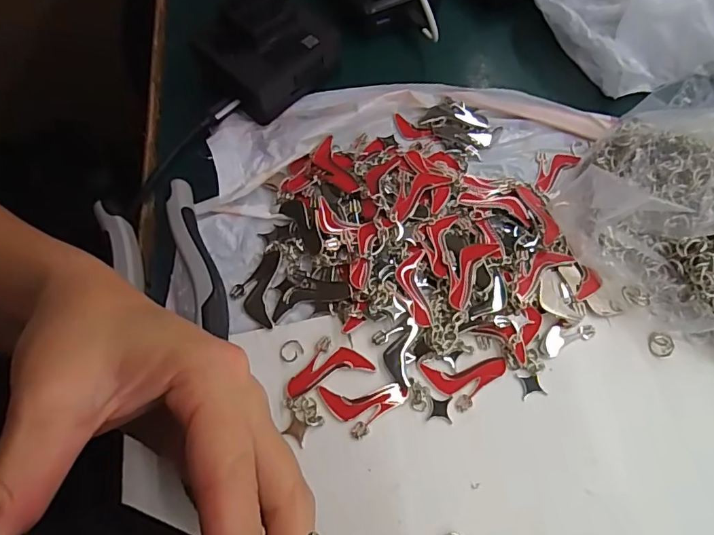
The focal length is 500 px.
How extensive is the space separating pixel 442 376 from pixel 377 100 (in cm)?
18.6

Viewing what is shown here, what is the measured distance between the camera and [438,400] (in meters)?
0.262

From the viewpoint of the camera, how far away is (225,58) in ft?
1.088

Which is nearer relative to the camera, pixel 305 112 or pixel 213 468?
pixel 213 468

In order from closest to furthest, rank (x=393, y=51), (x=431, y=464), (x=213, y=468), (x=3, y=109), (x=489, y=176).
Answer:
(x=213, y=468)
(x=431, y=464)
(x=489, y=176)
(x=393, y=51)
(x=3, y=109)

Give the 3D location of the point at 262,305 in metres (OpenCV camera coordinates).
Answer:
(-0.052, 0.021, 0.287)

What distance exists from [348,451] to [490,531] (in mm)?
78

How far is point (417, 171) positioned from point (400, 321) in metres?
0.102

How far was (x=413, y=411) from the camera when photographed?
0.854ft

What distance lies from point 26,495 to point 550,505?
21.6 centimetres

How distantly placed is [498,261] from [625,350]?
0.284 ft

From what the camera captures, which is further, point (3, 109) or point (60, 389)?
point (3, 109)

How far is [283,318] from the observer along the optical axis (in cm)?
28.7

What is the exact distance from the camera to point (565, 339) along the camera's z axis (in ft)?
0.899

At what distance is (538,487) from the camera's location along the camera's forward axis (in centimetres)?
24.5

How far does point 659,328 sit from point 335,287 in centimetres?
18.7

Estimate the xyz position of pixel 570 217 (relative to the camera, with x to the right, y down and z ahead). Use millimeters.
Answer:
(134, -31, 303)

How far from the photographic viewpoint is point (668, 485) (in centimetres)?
24.0

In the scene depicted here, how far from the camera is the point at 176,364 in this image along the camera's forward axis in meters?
0.164

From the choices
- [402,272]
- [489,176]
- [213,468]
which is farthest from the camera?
[489,176]

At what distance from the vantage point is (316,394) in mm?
267

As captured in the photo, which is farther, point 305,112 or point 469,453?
point 305,112

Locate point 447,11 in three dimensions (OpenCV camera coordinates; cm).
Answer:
(7.2, -20.4, 39.3)
